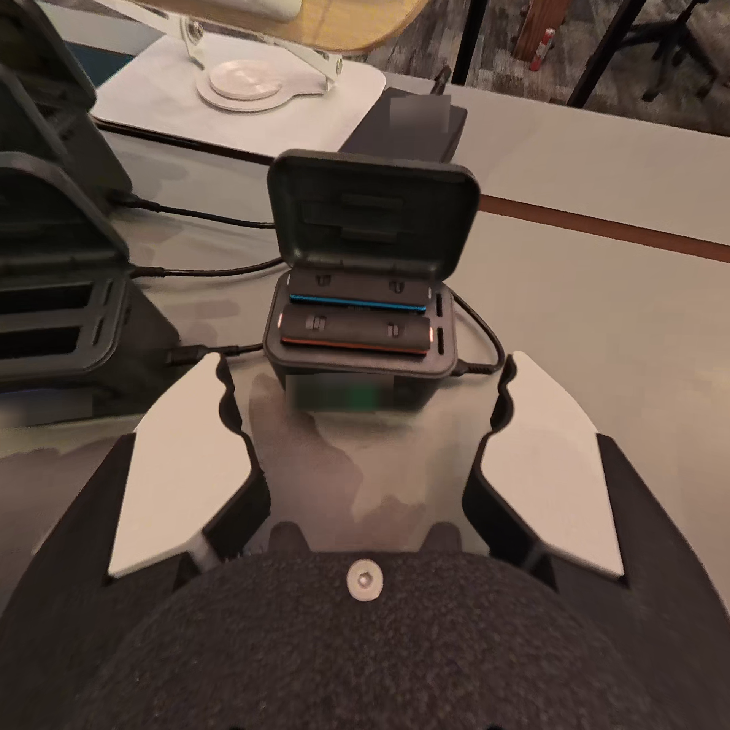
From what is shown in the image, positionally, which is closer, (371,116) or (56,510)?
(56,510)

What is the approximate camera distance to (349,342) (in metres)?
0.113

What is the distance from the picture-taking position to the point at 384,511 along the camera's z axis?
139 millimetres

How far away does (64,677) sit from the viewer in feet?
0.140

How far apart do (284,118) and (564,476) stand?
1.049 ft

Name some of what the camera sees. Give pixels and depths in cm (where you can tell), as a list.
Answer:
- blue-edged battery [357,290]: 12.3 cm
- orange-edged battery [355,330]: 11.5 cm
- raised lid [373,213]: 12.2 cm
- open charger [361,355]: 11.7 cm
- grey table [592,316]: 19.3 cm
- cable [491,332]

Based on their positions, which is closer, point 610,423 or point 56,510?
point 56,510

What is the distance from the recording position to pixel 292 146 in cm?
24.2

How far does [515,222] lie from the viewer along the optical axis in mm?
226

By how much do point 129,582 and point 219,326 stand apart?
5.59 inches

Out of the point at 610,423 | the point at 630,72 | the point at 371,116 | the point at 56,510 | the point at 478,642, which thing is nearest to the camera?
the point at 478,642

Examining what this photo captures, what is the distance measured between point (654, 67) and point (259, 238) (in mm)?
3015

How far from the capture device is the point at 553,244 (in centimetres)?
21.9

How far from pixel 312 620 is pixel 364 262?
125mm

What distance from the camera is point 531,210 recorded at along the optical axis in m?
0.233

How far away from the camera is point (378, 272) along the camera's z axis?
13.7 cm

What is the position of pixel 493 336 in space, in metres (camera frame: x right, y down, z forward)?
(0.073, -0.016, 0.174)

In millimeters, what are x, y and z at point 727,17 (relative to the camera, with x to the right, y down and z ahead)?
(2770, -2659, 2342)
